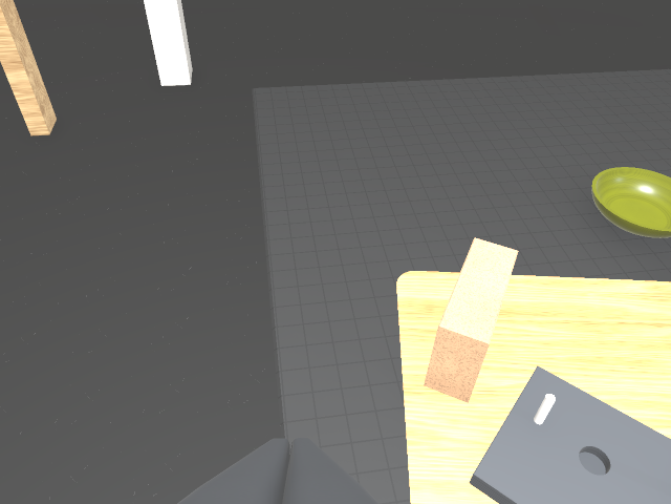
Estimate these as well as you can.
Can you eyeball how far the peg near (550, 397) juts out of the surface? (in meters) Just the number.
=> 0.022
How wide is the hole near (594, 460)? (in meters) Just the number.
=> 0.015
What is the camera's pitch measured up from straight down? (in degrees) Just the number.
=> 47
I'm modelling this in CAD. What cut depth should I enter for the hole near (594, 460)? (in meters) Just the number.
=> 0.007
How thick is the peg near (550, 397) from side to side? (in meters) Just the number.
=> 0.005
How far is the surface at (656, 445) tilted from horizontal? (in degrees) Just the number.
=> 0
